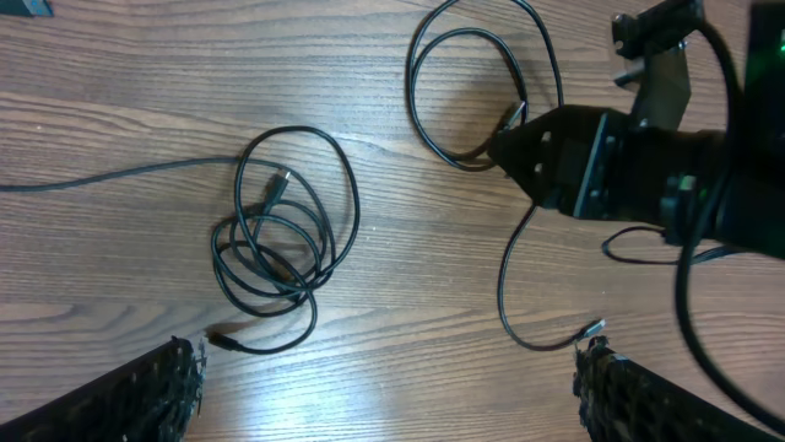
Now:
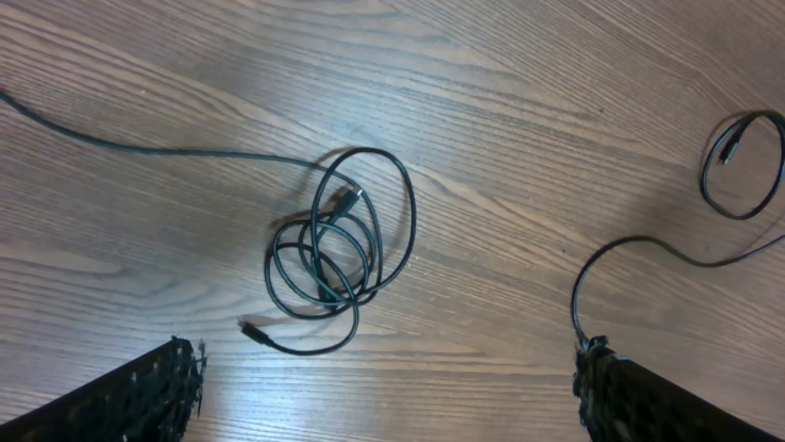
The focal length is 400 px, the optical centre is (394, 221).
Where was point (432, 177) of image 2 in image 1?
[366, 141]
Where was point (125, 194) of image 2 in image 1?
[54, 234]
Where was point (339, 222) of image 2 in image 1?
[275, 211]
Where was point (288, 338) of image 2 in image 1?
[262, 339]
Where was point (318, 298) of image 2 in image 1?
[277, 293]
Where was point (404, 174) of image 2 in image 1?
[334, 146]
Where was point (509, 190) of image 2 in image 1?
[456, 135]
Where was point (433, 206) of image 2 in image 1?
[376, 171]
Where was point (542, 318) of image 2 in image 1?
[530, 261]
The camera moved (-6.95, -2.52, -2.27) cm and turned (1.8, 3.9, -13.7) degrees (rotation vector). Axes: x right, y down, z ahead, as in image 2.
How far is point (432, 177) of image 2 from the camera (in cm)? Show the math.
In image 1: (366, 141)
Lens distortion: small
Without the rotation = (366, 141) rotated by (-1.8, -3.9, 13.7) degrees = (357, 146)
Shift in x = 357 - 432 = -75 px
Pixels from centre = 357 - 394 = -37 px
Depth = (focal length * move right - pixels from centre * move ahead) / shift = (400 * (-6.95) - (-37) * (-2.27)) / (-75) = (-2780 - 83.99) / (-75) = -2863.99 / (-75) = 38.2 cm
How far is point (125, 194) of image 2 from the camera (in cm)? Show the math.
In image 1: (54, 234)
Lens distortion: small
Without the rotation = (54, 234) rotated by (-1.8, -3.9, 13.7) degrees = (11, 158)
Shift in x = 11 - 125 = -114 px
Pixels from centre = 11 - 394 = -383 px
Depth = (focal length * move right - pixels from centre * move ahead) / shift = (400 * (-6.95) - (-383) * (-2.27)) / (-114) = (-2780 - 869.41) / (-114) = -3649.41 / (-114) = 32.0 cm
